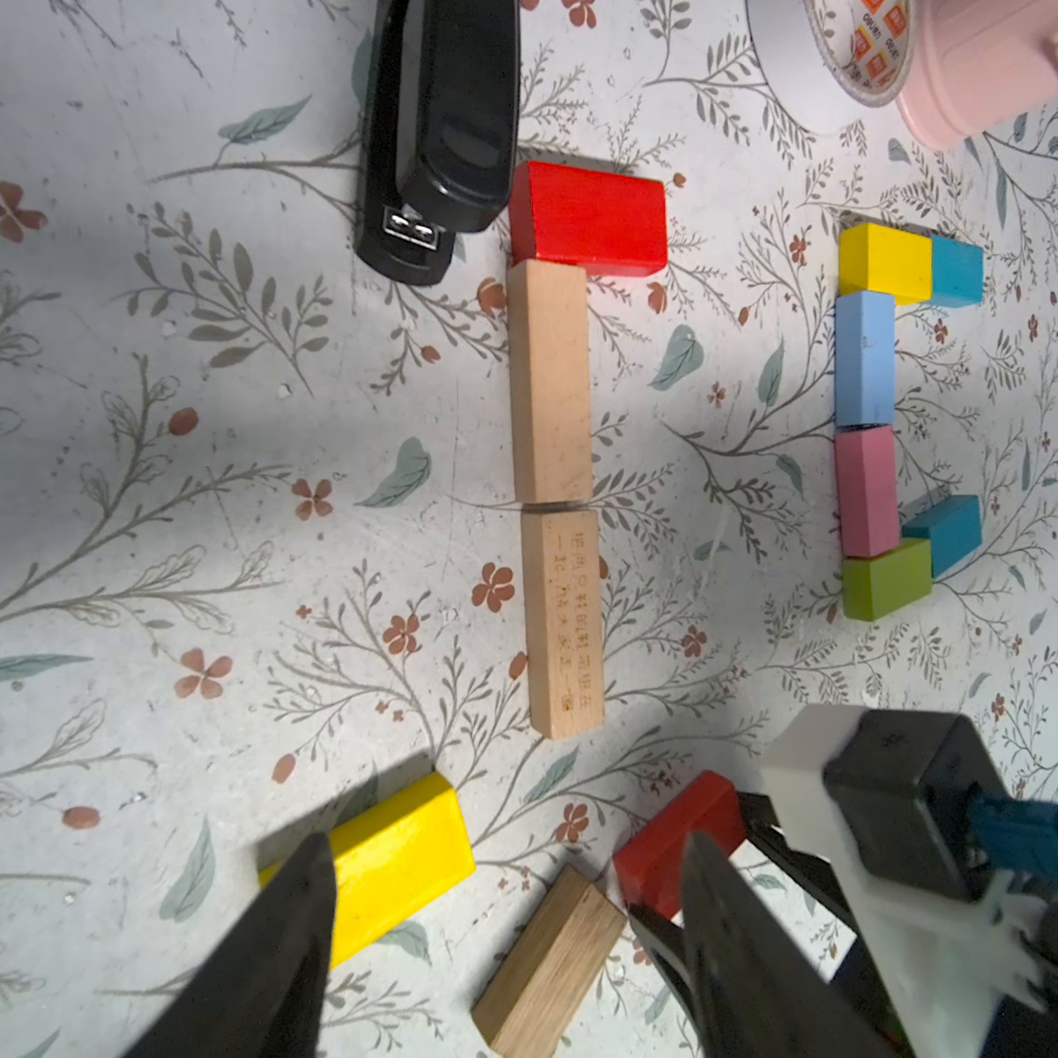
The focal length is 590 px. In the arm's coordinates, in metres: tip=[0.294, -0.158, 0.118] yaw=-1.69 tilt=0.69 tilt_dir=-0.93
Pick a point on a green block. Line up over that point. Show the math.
Green block: pixel (885, 582)
Going straight down, the gripper lands at: (336, 700)
Gap right in the image ~ 0.279 m
Gap up in the image ~ 0.020 m
Image right, in the arm's axes = (cos(yaw), sin(yaw)) = (cos(-1.69), sin(-1.69)) = (-0.119, -0.993)
Image up, in the arm's axes = (-sin(yaw), cos(yaw)) = (0.993, -0.119)
Move = gap right * image right + gap up * image up = 0.279 * (-0.119, -0.993) + 0.020 * (0.993, -0.119) = (-0.013, -0.279) m
Target = tip + move = (0.294, -0.158) + (-0.013, -0.279) = (0.281, -0.437) m
Length of the move = sqrt((-0.013)**2 + (-0.279)**2) = 0.279 m
Already lined up (within 0.02 m)? 0.279 >= 0.02, so no
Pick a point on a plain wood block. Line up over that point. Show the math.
Plain wood block: pixel (544, 979)
Going straight down, the gripper lands at: (336, 700)
Gap right in the image ~ 0.067 m
Gap up in the image ~ -0.099 m
Image right, in the arm's axes = (cos(yaw), sin(yaw)) = (cos(-1.69), sin(-1.69)) = (-0.119, -0.993)
Image up, in the arm's axes = (-sin(yaw), cos(yaw)) = (0.993, -0.119)
Move = gap right * image right + gap up * image up = 0.067 * (-0.119, -0.993) + (-0.099) * (0.993, -0.119) = (-0.106, -0.055) m
Target = tip + move = (0.294, -0.158) + (-0.106, -0.055) = (0.188, -0.213) m
Length of the move = sqrt((-0.106)**2 + (-0.055)**2) = 0.119 m
Already lined up (within 0.02 m)? 0.119 >= 0.02, so no
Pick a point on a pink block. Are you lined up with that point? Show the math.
Pink block: pixel (868, 494)
Going straight down, the gripper lands at: (336, 700)
Gap right in the image ~ 0.258 m
Gap up in the image ~ 0.062 m
Image right, in the arm's axes = (cos(yaw), sin(yaw)) = (cos(-1.69), sin(-1.69)) = (-0.119, -0.993)
Image up, in the arm's axes = (-sin(yaw), cos(yaw)) = (0.993, -0.119)
Move = gap right * image right + gap up * image up = 0.258 * (-0.119, -0.993) + 0.062 * (0.993, -0.119) = (0.031, -0.264) m
Target = tip + move = (0.294, -0.158) + (0.031, -0.264) = (0.325, -0.422) m
Length of the move = sqrt(0.031**2 + (-0.264)**2) = 0.266 m
Lined up (within 0.02 m)? 0.266 >= 0.02, so no
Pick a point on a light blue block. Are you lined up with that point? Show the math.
Light blue block: pixel (861, 310)
Going straight down, the gripper lands at: (336, 700)
Gap right in the image ~ 0.249 m
Gap up in the image ~ 0.146 m
Image right, in the arm's axes = (cos(yaw), sin(yaw)) = (cos(-1.69), sin(-1.69)) = (-0.119, -0.993)
Image up, in the arm's axes = (-sin(yaw), cos(yaw)) = (0.993, -0.119)
Move = gap right * image right + gap up * image up = 0.249 * (-0.119, -0.993) + 0.146 * (0.993, -0.119) = (0.115, -0.265) m
Target = tip + move = (0.294, -0.158) + (0.115, -0.265) = (0.409, -0.423) m
Length of the move = sqrt(0.115**2 + (-0.265)**2) = 0.289 m
Lined up (within 0.02 m)? 0.289 >= 0.02, so no
